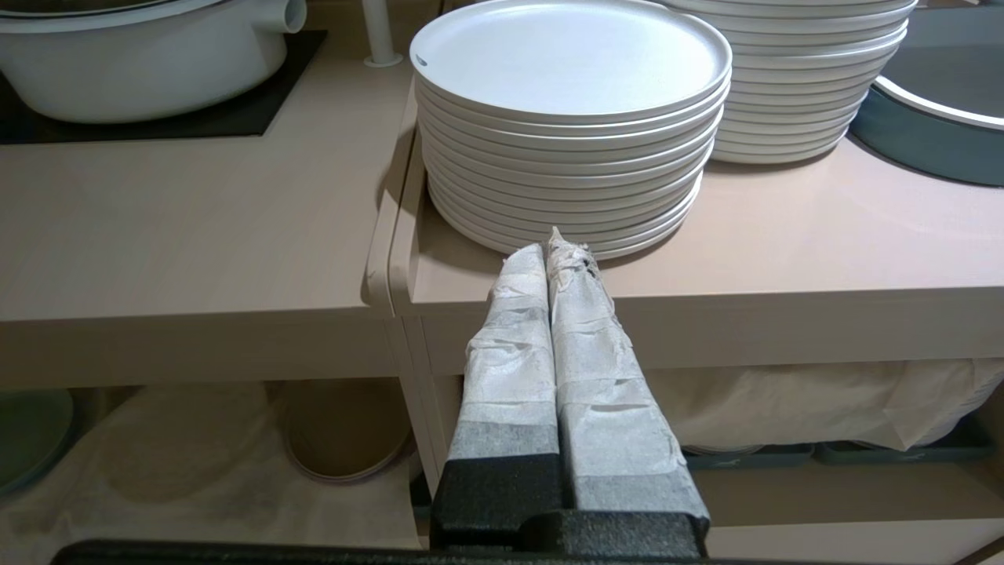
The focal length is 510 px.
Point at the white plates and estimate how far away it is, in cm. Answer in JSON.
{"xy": [572, 118], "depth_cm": 30.2}
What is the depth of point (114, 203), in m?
0.467
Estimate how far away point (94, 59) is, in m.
0.521
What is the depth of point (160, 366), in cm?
40.0
